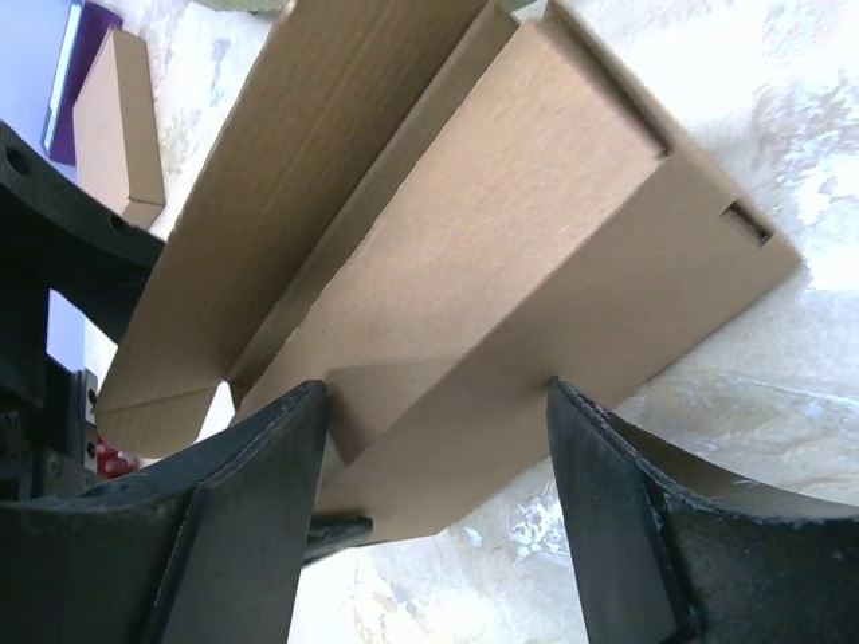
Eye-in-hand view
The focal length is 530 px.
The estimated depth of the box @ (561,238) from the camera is 0.10 metres.
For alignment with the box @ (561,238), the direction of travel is right.
